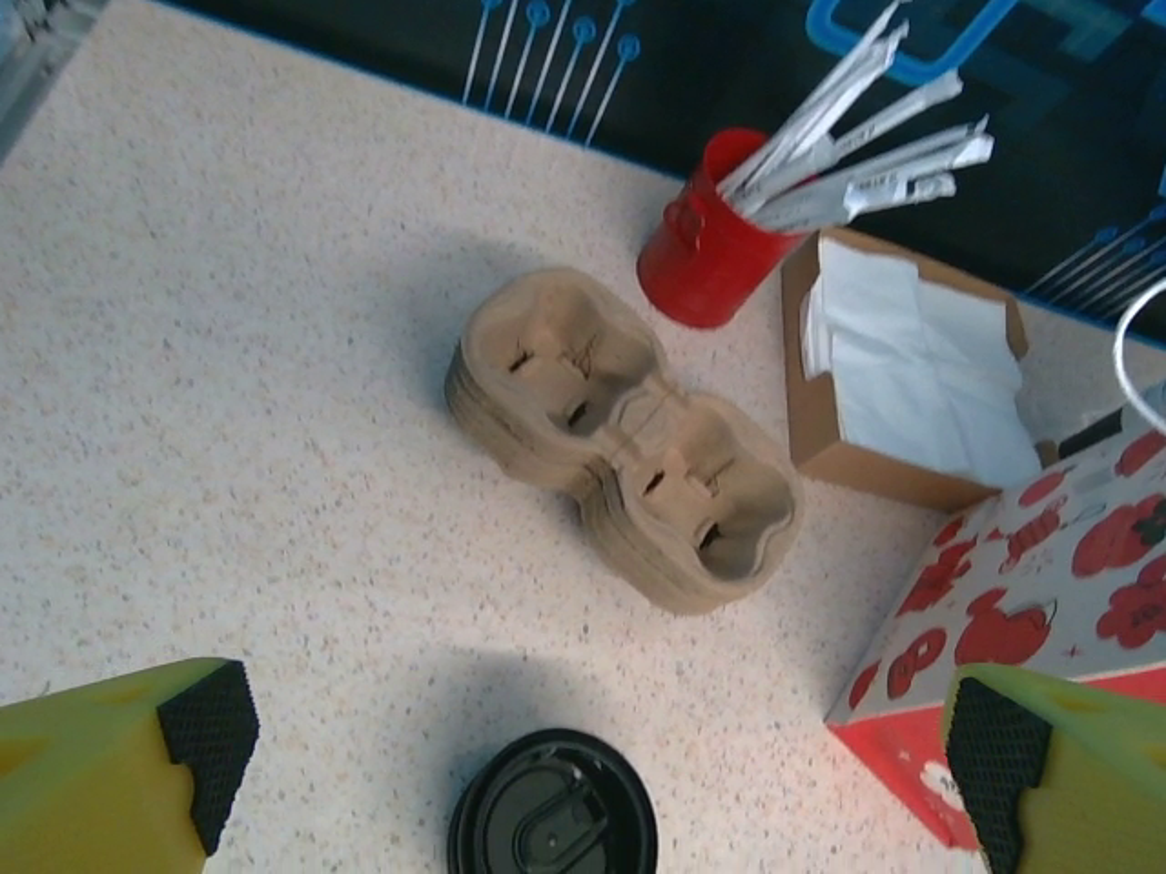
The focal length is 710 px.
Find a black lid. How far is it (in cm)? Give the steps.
Location: (560, 805)
Edge pixels: (460, 802), (649, 802)
Size in pixels = 649 - 460 = 189 px
Physical size ≈ 8.8 cm
Depth = focal length * physical size / size in pixels = 710 * 8.8 / 189 = 33.1 cm
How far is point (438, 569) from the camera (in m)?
0.41
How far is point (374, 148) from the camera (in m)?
0.53
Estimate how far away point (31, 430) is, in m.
0.37
